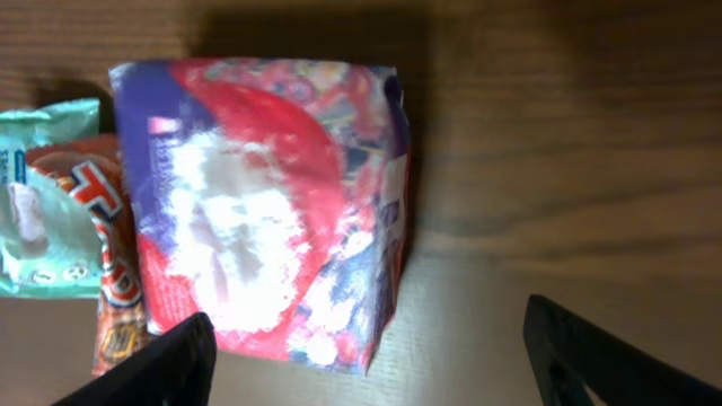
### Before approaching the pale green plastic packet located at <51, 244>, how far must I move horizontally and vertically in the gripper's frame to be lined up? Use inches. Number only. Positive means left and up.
+7.0, -1.5

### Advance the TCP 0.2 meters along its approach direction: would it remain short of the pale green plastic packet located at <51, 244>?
no

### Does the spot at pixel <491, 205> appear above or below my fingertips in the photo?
above

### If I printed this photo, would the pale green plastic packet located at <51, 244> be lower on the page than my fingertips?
no

